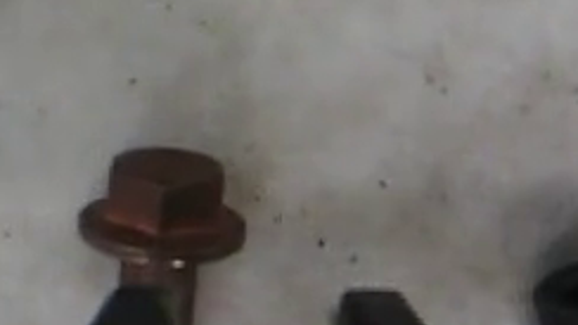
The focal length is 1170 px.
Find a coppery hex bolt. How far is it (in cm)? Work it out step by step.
Location: (162, 219)
Opposite edges: (87, 242), (224, 189)
Span in pixels = √((224 - 87)² + (242 - 189)²) = 147 px
Real span ≈ 1.7 cm
Depth = focal length × real span / span in pixels = 1170 × 1.7 / 147 = 13.5 cm
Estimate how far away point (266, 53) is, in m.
0.152
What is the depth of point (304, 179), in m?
0.156
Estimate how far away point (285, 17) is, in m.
0.152
